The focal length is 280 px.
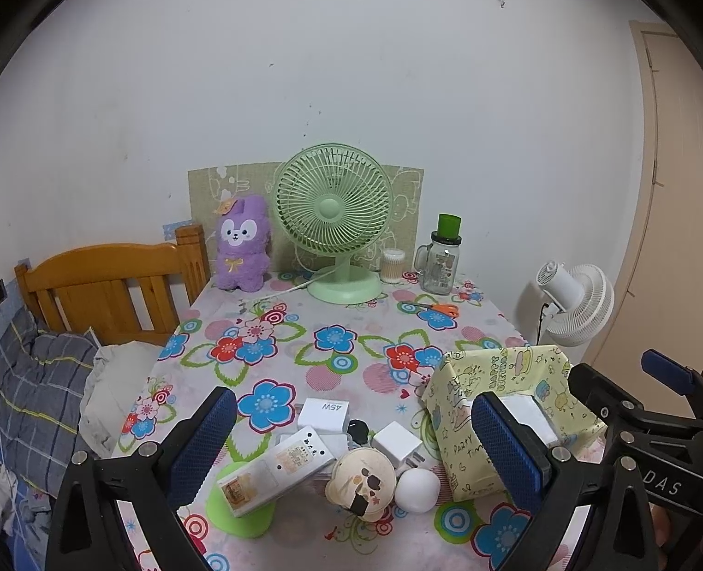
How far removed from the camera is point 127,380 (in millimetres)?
408

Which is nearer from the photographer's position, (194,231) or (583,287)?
(194,231)

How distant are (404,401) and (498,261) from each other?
24.90 inches

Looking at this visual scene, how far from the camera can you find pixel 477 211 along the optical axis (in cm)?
72.6

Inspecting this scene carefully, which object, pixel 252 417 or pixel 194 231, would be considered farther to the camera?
pixel 194 231

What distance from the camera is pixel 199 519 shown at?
18.4cm

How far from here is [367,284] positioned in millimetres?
638

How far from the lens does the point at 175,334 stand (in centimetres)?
46.6

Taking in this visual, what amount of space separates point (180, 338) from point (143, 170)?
1.552 ft

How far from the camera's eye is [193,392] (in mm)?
346

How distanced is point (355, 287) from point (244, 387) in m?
0.333

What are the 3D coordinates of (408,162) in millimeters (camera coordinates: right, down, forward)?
(139, -308, 652)

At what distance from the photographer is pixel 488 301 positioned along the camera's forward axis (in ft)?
2.106

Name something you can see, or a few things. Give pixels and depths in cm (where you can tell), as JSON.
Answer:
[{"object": "long white labelled box", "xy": [275, 470], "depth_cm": 21.7}, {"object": "cream round case", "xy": [360, 482], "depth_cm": 22.7}, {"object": "white plug adapter", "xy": [397, 445], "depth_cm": 27.5}, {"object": "cotton-swab tub", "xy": [392, 265], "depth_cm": 68.0}, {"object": "green disc", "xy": [246, 526], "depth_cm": 18.8}, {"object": "wooden bed", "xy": [104, 290]}]

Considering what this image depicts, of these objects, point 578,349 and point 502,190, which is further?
point 578,349

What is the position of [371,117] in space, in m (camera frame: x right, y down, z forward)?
(0.046, -0.403, 0.592)

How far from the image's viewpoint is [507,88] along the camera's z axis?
56.3cm

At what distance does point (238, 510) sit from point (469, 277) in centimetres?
82.2
